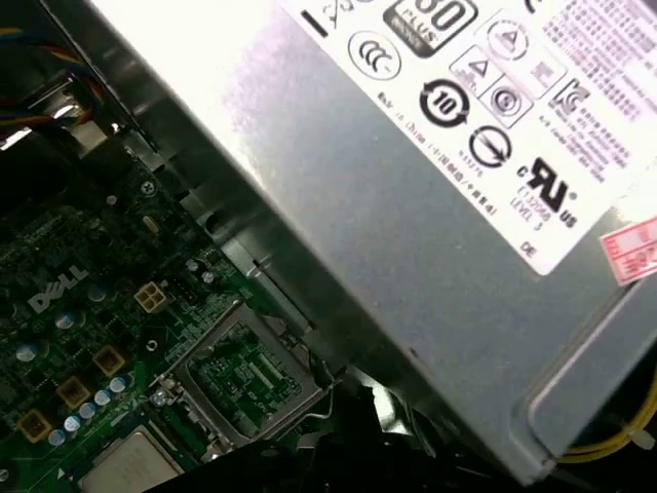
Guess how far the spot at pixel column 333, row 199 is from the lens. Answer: 5.0 centimeters
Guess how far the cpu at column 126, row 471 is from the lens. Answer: 16.4 centimeters
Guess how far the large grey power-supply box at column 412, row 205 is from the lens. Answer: 5.1 centimeters
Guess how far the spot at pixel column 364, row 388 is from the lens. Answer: 19.2 centimeters
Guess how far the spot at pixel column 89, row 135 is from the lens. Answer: 16.1 centimeters
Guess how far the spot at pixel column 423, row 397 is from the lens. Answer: 6.0 centimeters
